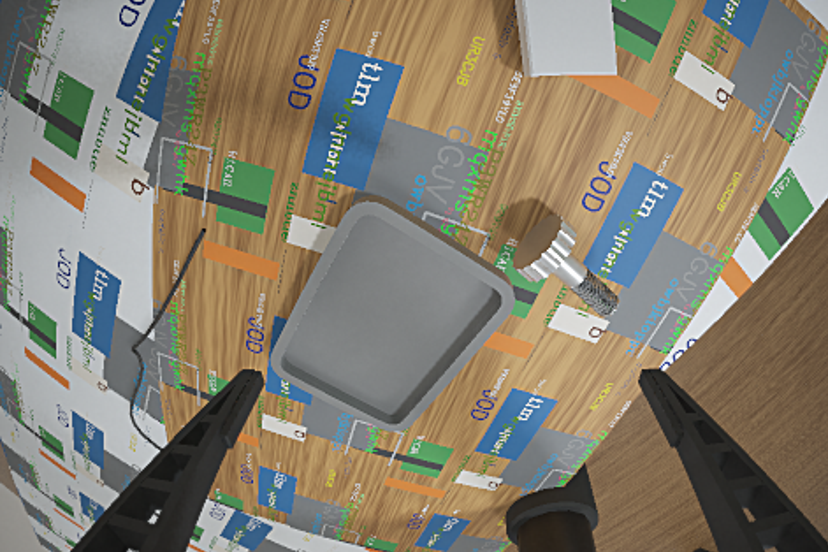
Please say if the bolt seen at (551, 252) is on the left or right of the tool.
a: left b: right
b: right
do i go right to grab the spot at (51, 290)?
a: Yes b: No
b: No
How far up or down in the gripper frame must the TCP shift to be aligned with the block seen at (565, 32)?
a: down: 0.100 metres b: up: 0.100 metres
b: up: 0.100 metres
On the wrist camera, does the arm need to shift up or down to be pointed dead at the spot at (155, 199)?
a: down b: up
b: up
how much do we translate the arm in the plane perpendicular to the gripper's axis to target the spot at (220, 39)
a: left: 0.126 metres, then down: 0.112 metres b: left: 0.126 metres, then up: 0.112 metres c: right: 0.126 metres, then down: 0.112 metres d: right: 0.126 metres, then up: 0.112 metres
b: left: 0.126 metres, then up: 0.112 metres
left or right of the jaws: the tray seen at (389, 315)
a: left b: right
a: left
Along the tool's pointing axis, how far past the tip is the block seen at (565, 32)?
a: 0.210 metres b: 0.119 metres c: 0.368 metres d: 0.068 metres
b: 0.119 metres
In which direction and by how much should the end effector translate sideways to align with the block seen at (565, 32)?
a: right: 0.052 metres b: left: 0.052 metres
a: right: 0.052 metres
